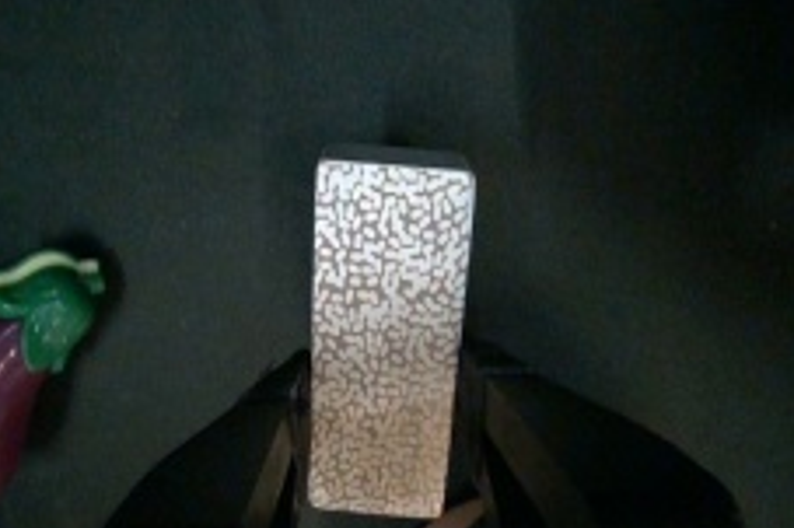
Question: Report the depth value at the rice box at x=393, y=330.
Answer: Maybe 13.3 cm.

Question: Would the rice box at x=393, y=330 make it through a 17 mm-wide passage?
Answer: No

